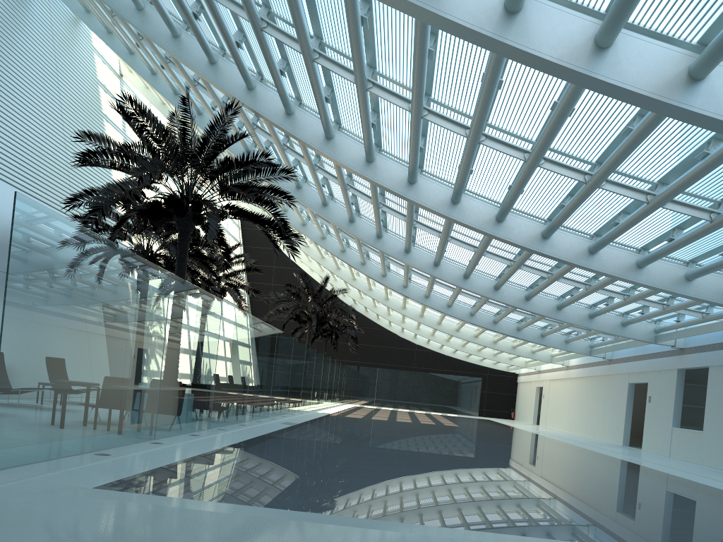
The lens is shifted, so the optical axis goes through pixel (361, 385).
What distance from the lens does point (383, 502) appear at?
6.44 m

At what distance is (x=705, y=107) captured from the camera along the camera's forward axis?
598 centimetres

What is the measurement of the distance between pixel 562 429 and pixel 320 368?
1221 cm

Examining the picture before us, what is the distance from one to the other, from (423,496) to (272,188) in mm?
9046

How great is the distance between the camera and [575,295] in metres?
16.2

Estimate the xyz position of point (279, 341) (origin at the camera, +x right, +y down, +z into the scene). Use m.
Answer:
(-2.49, -1.32, 18.62)

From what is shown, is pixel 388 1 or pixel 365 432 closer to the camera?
pixel 388 1

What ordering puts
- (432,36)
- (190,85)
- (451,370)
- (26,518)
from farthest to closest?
1. (451,370)
2. (190,85)
3. (432,36)
4. (26,518)

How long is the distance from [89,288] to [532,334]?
19574 millimetres

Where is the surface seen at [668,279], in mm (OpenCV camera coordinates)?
(5987, -2059, 11986)

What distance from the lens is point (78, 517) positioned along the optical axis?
14.5 feet

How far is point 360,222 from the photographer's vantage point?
60.6 ft

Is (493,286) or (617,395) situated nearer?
(493,286)

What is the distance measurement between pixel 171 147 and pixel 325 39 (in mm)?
4594

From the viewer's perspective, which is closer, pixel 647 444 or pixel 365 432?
pixel 365 432

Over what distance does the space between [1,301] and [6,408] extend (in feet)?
37.7

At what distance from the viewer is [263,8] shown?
952 centimetres

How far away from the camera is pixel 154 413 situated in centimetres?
956

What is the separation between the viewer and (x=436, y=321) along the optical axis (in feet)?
99.8

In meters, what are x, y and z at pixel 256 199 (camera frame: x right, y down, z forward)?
(-2.18, -3.88, 12.83)

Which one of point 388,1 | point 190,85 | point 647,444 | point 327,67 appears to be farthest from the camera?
point 647,444

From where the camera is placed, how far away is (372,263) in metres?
24.5

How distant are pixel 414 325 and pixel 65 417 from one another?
100 feet
